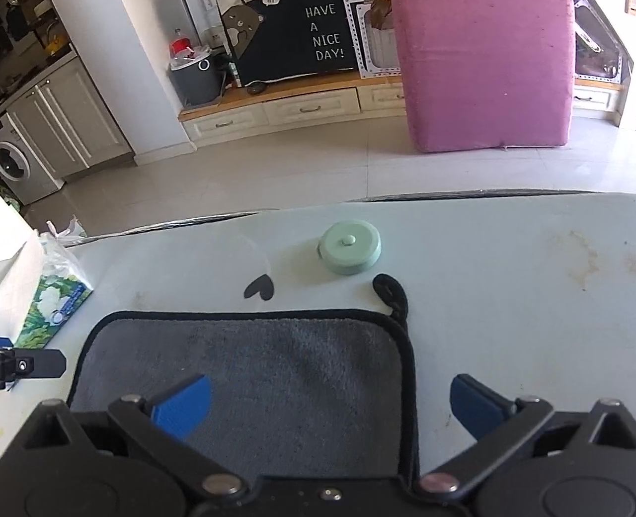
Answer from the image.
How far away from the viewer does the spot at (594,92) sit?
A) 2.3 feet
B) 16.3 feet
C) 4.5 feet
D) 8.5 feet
C
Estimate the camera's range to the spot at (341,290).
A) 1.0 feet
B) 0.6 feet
A
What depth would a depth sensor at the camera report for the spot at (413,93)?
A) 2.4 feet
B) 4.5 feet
B
